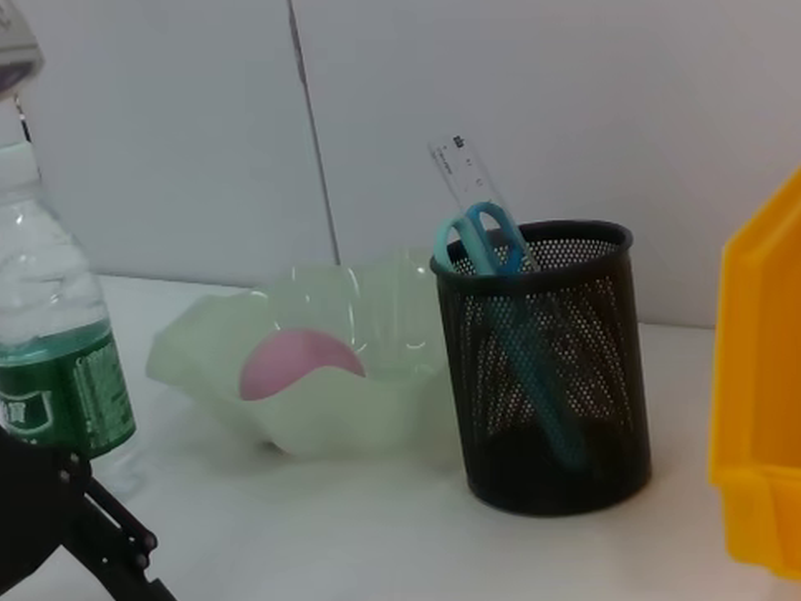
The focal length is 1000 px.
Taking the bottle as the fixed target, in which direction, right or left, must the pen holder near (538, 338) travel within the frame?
left
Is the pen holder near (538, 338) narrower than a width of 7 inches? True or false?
True.
